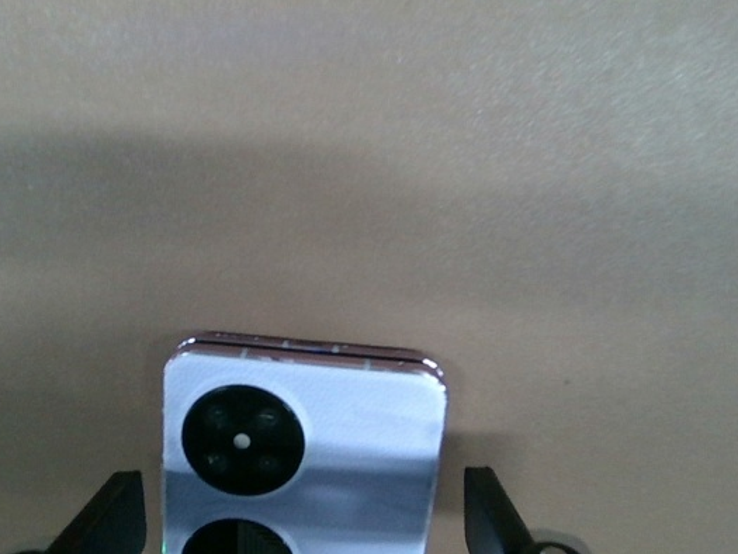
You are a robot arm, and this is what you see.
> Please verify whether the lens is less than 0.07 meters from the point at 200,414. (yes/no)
no
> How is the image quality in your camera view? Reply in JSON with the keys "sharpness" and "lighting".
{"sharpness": "slightly soft and grainy", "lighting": "uneven, with soft shadows across the surface"}
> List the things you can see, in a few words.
Folding phone, two black gripper fingers, tan surface
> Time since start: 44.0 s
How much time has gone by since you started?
44.0 seconds
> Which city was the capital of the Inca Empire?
Cusco was the capital of the Inca Empire.
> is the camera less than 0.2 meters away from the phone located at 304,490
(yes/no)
yes
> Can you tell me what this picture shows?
A pale folding phone with round black camera areas lies on a plain tan surface, between the two black fingers of my gripper.
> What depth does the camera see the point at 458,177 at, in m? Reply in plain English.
About 0.138 meters from the camera.
